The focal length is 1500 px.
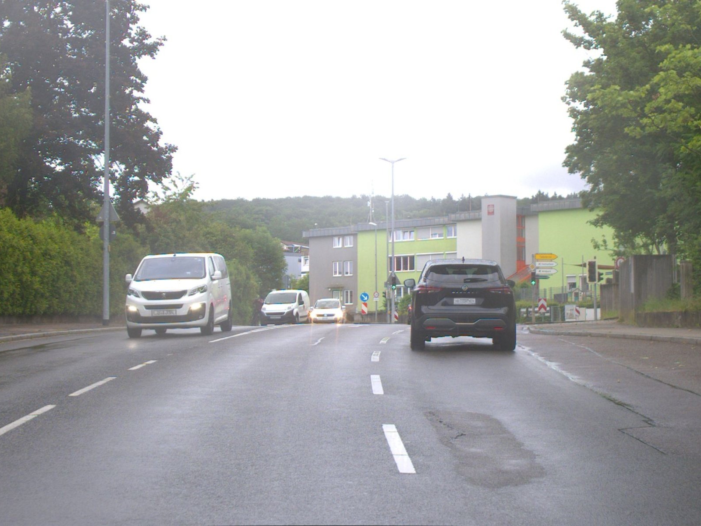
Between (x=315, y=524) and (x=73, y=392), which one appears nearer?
(x=315, y=524)

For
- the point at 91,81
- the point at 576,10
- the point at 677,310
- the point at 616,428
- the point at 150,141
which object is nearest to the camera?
the point at 616,428

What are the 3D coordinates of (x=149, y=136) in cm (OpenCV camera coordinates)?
(-714, -448, 5323)

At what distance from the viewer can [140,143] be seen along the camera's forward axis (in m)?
53.9

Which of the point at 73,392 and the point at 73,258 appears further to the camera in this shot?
the point at 73,258

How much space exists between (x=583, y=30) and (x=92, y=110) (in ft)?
60.5

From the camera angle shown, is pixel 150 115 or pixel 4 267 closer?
pixel 4 267

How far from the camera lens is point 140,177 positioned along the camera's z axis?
57.0 meters

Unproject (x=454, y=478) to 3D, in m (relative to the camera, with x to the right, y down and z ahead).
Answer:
(0.69, 1.43, 10.06)

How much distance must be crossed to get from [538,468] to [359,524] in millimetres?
2742

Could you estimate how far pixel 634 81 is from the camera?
3958 centimetres

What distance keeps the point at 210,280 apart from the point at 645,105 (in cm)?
1253

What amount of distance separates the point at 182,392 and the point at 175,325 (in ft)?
55.8

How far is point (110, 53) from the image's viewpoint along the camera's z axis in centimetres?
5056

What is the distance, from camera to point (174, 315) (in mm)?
33127

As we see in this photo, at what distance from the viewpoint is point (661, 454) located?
11.7m

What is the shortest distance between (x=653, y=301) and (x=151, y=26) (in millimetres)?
23570

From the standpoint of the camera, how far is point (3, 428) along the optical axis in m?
13.0

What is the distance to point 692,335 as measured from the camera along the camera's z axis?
2875 centimetres

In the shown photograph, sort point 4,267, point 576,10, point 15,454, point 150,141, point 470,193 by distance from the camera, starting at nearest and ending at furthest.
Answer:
point 15,454 < point 470,193 < point 4,267 < point 576,10 < point 150,141

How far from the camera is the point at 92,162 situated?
163 feet

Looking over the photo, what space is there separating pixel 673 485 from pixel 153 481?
346cm

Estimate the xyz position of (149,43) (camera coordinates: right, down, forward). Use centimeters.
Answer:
(-725, -786, 5394)
